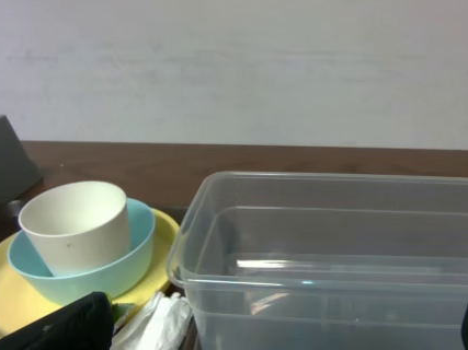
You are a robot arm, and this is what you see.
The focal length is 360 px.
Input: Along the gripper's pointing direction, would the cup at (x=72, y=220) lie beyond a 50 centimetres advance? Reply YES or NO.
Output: NO
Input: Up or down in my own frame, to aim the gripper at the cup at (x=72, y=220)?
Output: The gripper should go down.
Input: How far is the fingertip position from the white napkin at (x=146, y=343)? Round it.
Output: 19 centimetres, roughly.
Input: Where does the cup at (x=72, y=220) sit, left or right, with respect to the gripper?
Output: Looks like left.
